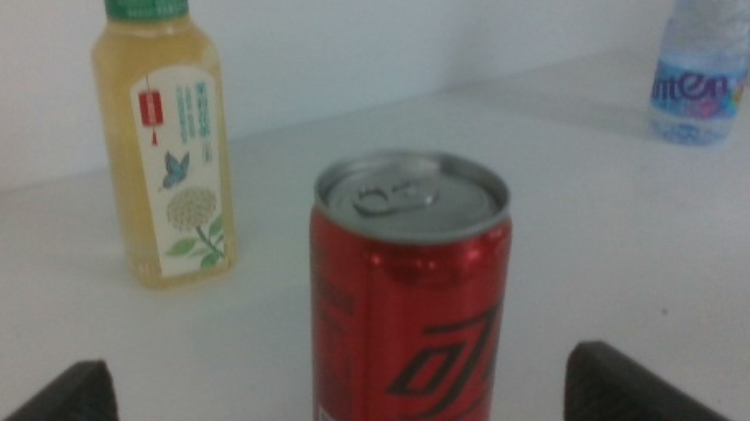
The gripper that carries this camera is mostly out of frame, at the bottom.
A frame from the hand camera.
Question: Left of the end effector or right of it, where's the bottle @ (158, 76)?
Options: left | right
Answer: left

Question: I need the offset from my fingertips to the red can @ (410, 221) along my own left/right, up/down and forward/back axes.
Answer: 0.019 m right, 0.001 m up, 0.080 m forward.

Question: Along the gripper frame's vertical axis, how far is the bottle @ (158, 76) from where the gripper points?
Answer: 0.004 m up.

